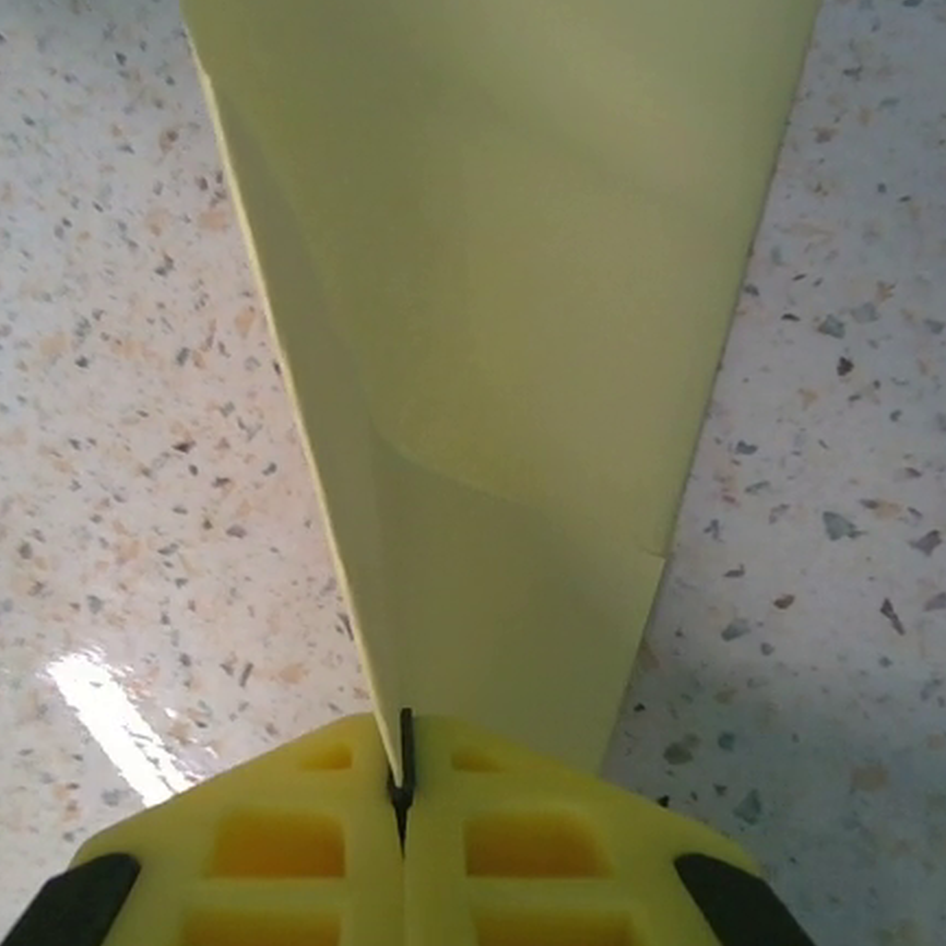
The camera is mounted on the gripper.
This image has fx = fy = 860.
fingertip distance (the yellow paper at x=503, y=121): 96 mm
